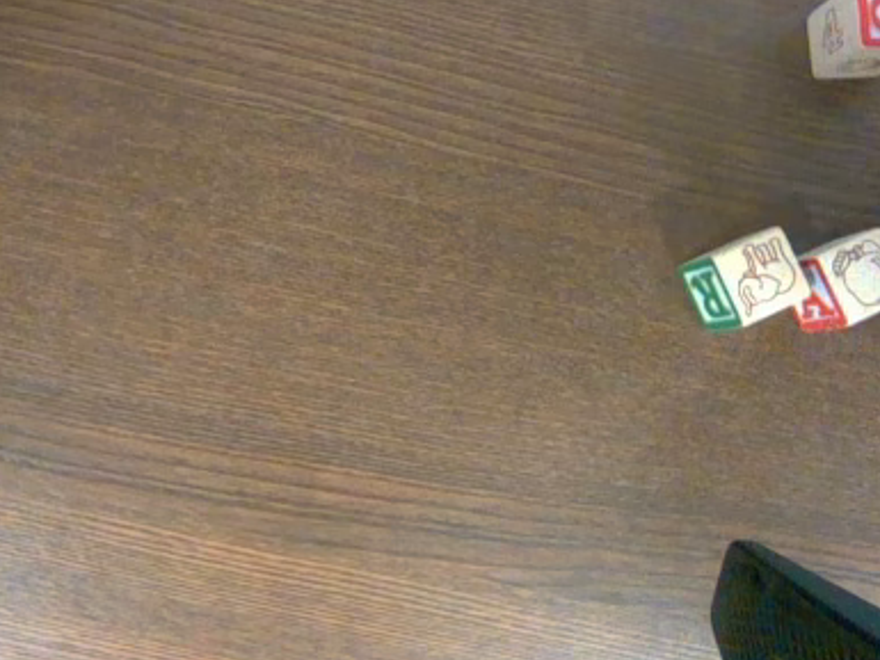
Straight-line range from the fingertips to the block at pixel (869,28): 32.5 centimetres.
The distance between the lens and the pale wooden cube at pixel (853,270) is 28.5 centimetres.
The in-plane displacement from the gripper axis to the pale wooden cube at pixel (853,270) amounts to 19.3 centimetres to the right and 3.4 centimetres down.
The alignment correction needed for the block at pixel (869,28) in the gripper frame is 20.6 centimetres to the right and 5.0 centimetres up.
